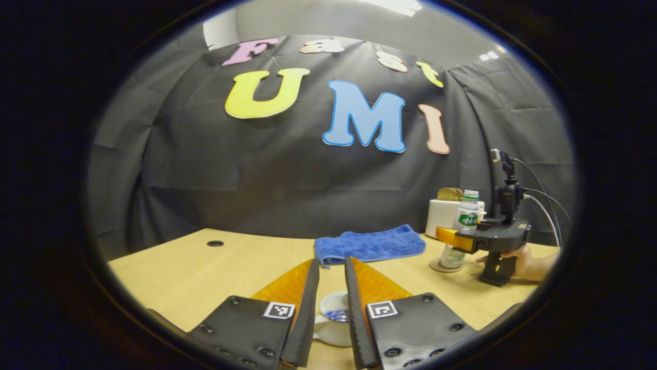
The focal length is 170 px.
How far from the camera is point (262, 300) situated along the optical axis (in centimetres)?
6.8

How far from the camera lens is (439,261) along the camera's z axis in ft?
1.078

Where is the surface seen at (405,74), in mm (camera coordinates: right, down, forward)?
(401, -714, 618)

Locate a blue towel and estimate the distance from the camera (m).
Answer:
(370, 245), 0.434 m

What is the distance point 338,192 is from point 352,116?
0.340 m

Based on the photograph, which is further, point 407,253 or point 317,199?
point 317,199

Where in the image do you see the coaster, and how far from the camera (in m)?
(444, 266), 0.290 m

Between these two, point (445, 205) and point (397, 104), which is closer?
point (445, 205)

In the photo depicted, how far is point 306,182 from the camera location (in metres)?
0.575

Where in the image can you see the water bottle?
[464,225]

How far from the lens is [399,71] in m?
0.612

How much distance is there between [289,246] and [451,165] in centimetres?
83.0

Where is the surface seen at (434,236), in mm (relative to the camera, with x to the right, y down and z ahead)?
(399, 211, 533)

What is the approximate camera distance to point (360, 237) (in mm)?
503

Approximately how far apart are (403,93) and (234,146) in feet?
2.620

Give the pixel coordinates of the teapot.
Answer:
(333, 324)

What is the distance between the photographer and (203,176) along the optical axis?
50.6 cm

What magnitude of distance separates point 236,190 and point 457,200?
0.807 m

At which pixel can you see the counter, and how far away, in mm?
(206, 266), 253 mm

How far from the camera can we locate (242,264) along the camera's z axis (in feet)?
1.030

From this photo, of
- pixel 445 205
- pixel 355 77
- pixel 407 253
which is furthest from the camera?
pixel 355 77

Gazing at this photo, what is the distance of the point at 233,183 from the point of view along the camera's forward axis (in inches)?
21.04
